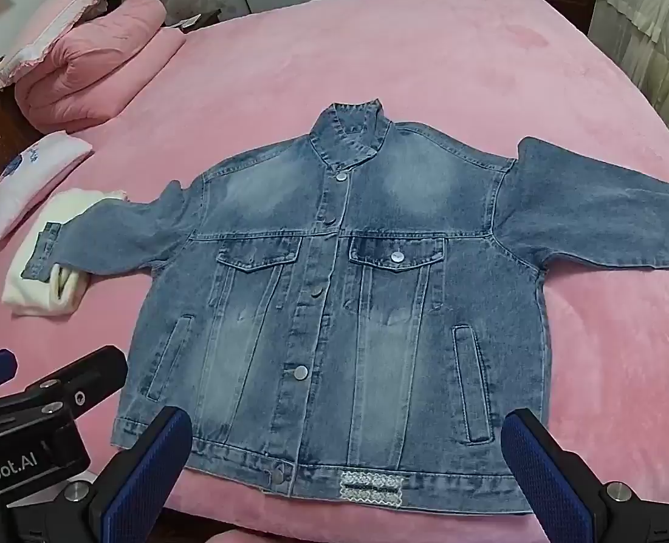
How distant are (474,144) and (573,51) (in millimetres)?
726

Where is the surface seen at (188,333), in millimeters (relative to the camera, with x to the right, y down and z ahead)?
(-222, 91, 531)

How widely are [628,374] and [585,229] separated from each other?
0.236 metres

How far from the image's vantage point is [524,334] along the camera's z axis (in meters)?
0.425

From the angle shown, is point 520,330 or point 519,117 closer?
point 520,330

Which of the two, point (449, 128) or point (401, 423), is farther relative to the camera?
point (449, 128)

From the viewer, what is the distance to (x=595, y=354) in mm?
399

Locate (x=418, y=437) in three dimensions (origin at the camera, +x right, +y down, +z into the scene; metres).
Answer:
(0.096, 0.188, 0.386)

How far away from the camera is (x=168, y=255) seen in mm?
637

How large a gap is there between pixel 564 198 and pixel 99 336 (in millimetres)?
841

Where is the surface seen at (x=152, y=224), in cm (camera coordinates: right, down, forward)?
(-35.6, -9.8, 67.0)

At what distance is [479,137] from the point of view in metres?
0.662

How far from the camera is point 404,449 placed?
0.383m

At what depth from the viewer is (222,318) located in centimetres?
53.1

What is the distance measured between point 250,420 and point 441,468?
0.244 metres

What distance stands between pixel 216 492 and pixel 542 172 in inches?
26.71

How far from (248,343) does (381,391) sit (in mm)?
195

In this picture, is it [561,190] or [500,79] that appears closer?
[561,190]

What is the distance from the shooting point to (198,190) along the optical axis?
0.712 m

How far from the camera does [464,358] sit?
0.424 m

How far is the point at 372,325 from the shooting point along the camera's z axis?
473 mm
